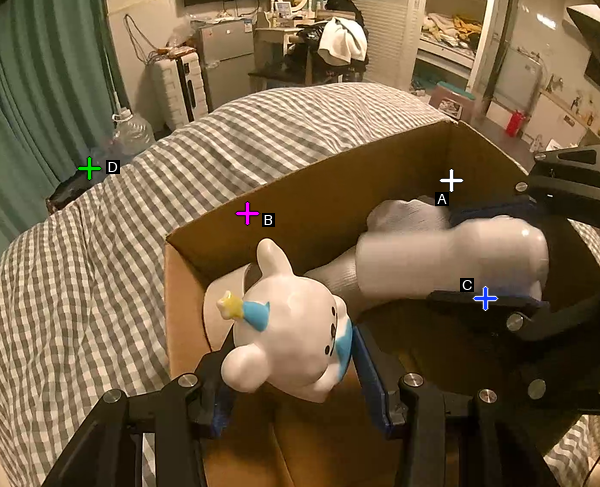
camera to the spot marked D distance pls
1.300 metres.
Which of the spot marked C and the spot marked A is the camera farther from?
The spot marked A.
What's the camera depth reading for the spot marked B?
0.156 metres.
